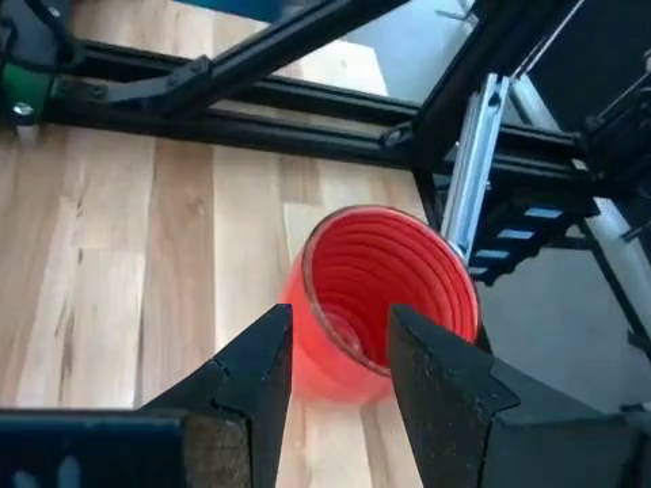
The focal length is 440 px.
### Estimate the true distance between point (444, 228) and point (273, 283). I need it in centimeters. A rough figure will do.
Approximately 16 centimetres

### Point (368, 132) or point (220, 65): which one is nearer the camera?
Point (220, 65)

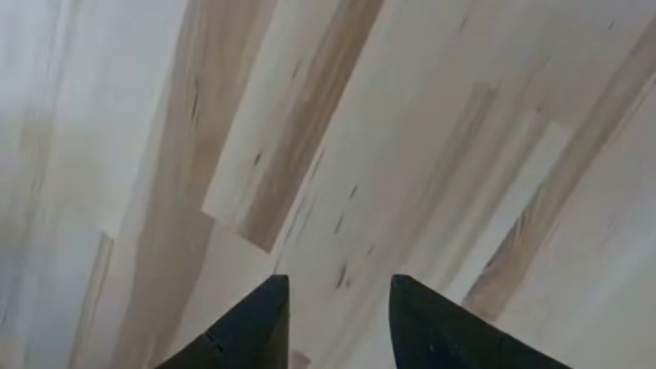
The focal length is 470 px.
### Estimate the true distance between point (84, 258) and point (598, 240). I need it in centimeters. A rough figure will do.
Approximately 27 centimetres

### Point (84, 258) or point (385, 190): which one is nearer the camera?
Point (385, 190)

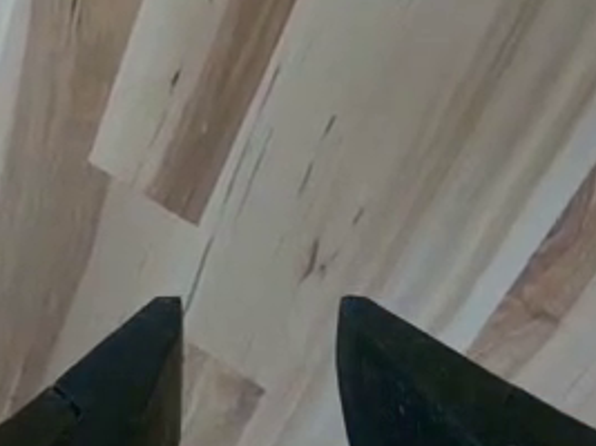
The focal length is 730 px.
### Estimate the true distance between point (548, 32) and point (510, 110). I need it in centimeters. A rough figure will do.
Approximately 2 centimetres

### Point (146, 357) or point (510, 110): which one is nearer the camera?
Point (146, 357)

